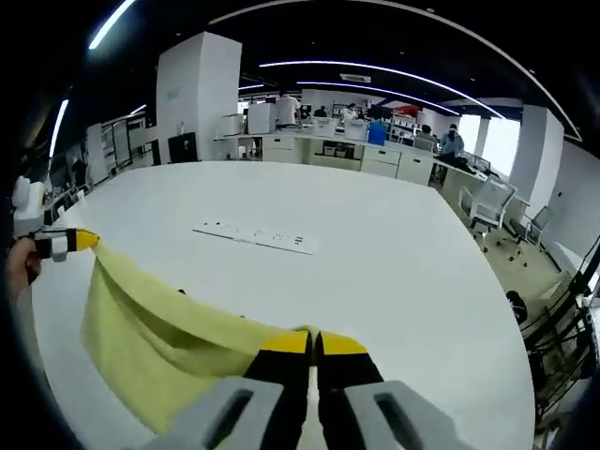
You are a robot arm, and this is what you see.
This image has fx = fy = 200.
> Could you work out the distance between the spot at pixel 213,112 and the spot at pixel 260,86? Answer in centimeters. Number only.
448.4
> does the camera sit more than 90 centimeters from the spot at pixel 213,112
Yep.
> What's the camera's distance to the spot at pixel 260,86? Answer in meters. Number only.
5.075
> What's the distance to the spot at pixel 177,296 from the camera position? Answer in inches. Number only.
5.6
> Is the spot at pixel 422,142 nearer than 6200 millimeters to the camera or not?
Yep.
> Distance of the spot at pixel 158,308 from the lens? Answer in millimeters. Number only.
136
